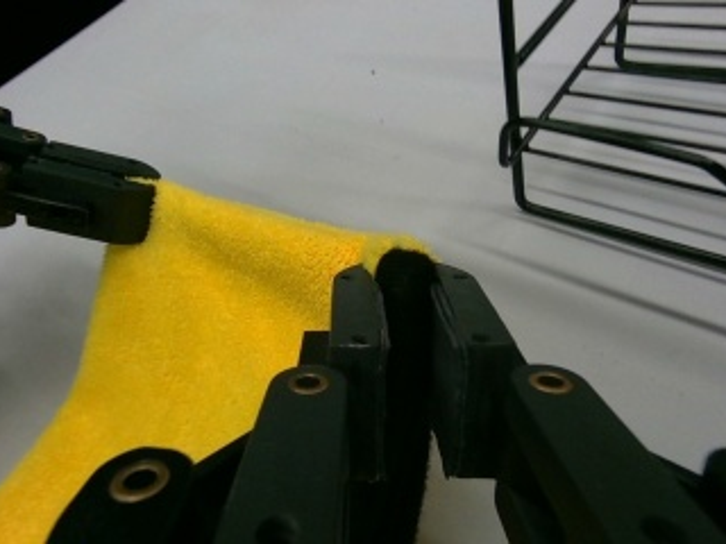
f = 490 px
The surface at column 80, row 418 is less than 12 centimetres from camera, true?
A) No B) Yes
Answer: A)
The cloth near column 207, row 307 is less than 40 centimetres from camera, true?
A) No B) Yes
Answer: B)
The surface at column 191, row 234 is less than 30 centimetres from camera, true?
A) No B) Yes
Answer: B)
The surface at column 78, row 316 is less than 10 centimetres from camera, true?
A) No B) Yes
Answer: A)
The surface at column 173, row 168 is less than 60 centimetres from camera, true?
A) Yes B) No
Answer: A)
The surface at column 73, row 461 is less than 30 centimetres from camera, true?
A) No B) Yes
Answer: B)
